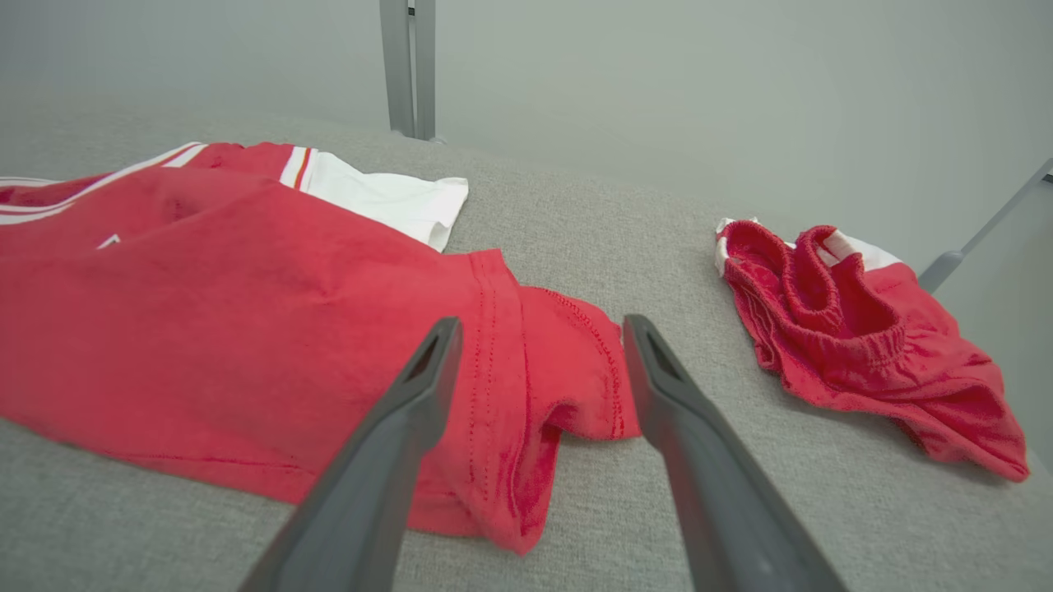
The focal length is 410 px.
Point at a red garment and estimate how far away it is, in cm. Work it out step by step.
Location: (210, 338)
Endpoints: (274, 497), (344, 210)
Span in the image = √((344 - 274)² + (497 - 210)²) = 295 px
Physical span ≈ 11.3 cm
Depth = focal length × physical span / span in the image = 410 × 11.3 / 295 = 15.7 cm
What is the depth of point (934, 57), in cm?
52.5
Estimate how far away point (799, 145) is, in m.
0.627
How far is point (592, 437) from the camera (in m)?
0.170
